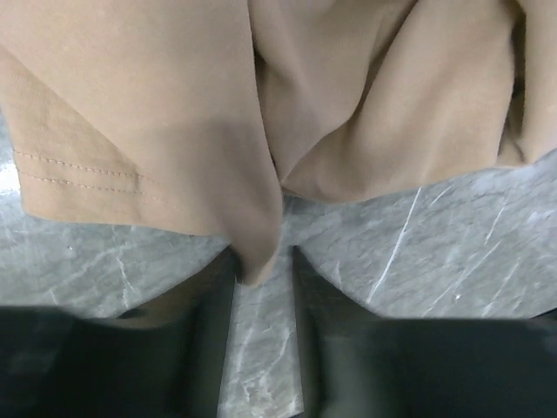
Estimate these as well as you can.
pixel (112, 15) further than 0.051 m from cam
Format: JSON -> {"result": true}
Please report the distance between the lens and pixel (197, 23). Give it in m. Format: JSON -> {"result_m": 0.080}
From the camera's viewpoint, is pixel (231, 343) closer in than pixel (316, 19)? Format: JSON -> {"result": false}
What's the distance to pixel (113, 116) from the camera position (m)? Format: JSON -> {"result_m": 0.103}
What's the range from the camera to pixel (49, 385) (m)? Format: JSON -> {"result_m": 0.032}
Pixel (332, 119) is how far from the camera (m)? Format: JSON -> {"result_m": 0.113}
Next, the distance between pixel (332, 119) and pixel (113, 116). Give it in m. Format: JSON -> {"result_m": 0.069}
what's the real distance pixel (197, 23) to pixel (49, 385)
Give it in m. Format: JSON -> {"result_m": 0.078}
